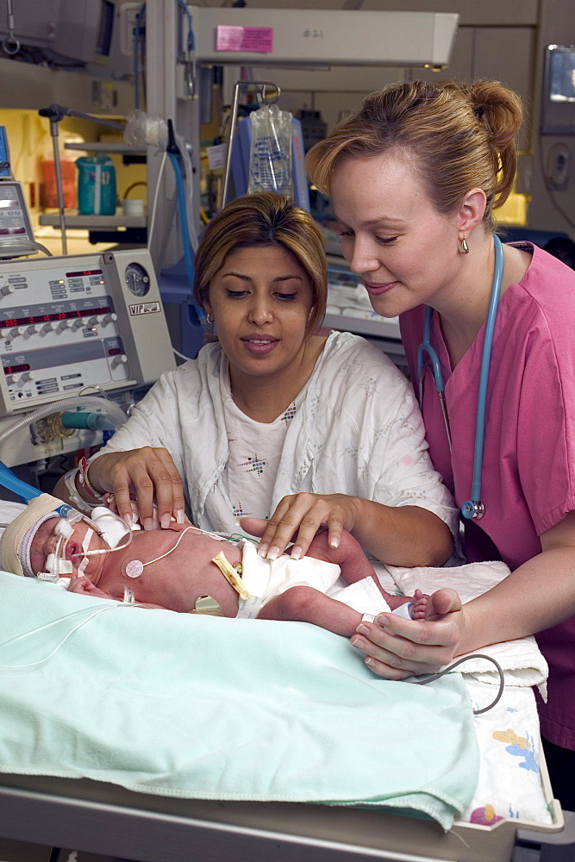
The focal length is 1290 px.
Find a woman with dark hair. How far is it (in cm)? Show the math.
Pixel: (278, 407)
Endpoints: (198, 248), (391, 562)
Span in the image = sqrt((391 - 198)**2 + (562 - 248)**2) = 369 px
Physical span ~ 54.4 cm
Depth = focal length * physical span / span in the image = 1290 * 54.4 / 369 = 190.2 cm
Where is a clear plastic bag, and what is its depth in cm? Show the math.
Pixel: (271, 152)
Endpoints: (271, 105), (271, 190)
Span in the image = 190 - 105 = 85 px
Physical span ~ 17.1 cm
Depth = focal length * physical span / span in the image = 1290 * 17.1 / 85 = 259.5 cm
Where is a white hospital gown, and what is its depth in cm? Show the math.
Pixel: (316, 441)
Endpoints: (122, 426), (425, 441)
Span in the image = sqrt((425 - 122)**2 + (441 - 426)**2) = 303 px
Physical span ~ 45.1 cm
Depth = focal length * physical span / span in the image = 1290 * 45.1 / 303 = 192.0 cm
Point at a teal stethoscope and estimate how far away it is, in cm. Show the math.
Pixel: (482, 397)
Endpoints: (461, 514), (495, 237)
Span in the image = sqrt((495 - 461)**2 + (514 - 237)**2) = 279 px
Physical span ~ 37.3 cm
Depth = focal length * physical span / span in the image = 1290 * 37.3 / 279 = 172.5 cm
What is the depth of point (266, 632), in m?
1.479
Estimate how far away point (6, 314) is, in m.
2.091
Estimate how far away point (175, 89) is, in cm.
259.4
